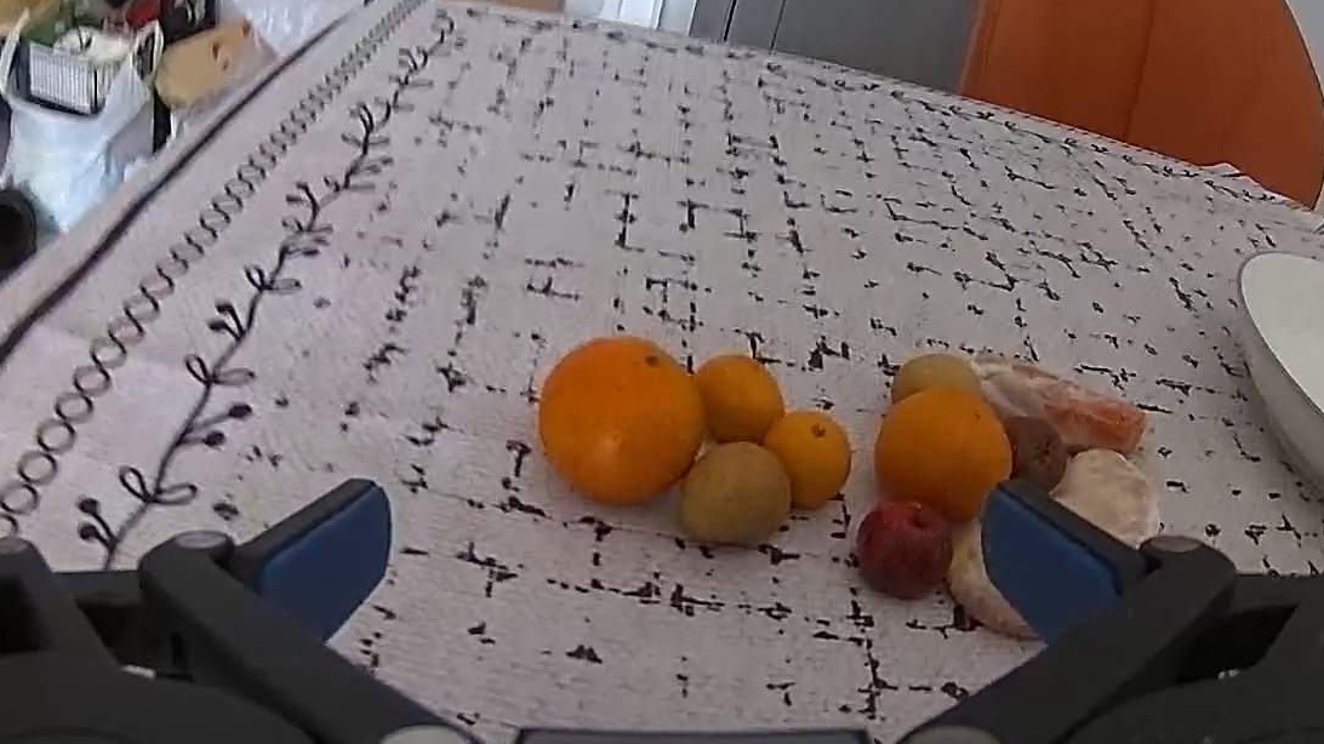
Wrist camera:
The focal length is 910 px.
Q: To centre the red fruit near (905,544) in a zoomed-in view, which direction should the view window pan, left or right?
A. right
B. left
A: A.
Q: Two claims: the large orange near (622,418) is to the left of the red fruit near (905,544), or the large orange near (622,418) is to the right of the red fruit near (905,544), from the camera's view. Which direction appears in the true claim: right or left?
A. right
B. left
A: B.
